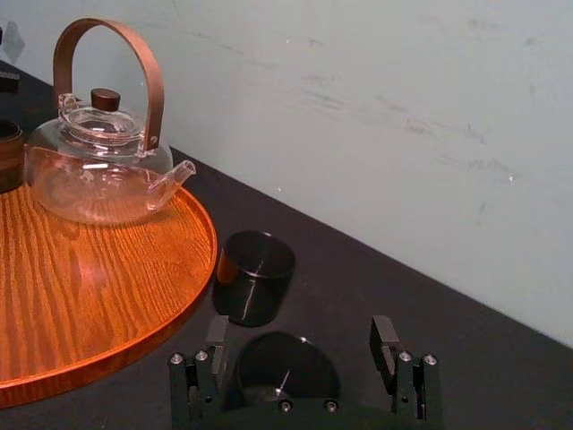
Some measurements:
- Tell me if the teapot at (x=93, y=171) is farther away than the point at (x=493, y=89).
a: Yes b: No
- b
- Could you tell me how far apart the teapot at (x=93, y=171) and the point at (x=329, y=200) really are?
a: 12 inches b: 8 inches c: 18 inches d: 28 inches
- a
- What depth would a depth sensor at the camera report for the point at (x=305, y=393)?
a: 17 inches b: 10 inches
- b
- Looking at this photo, what's the depth of the point at (x=177, y=382)?
a: 1 inch b: 3 inches c: 6 inches d: 2 inches
- c
- Work out how far the point at (x=94, y=193) is from the camera's viewpoint.
a: 7 inches b: 13 inches
- b
- Estimate how far the point at (x=94, y=193) lies from the point at (x=493, y=89) in the physical scene.
a: 37 inches b: 25 inches c: 12 inches d: 17 inches
- d
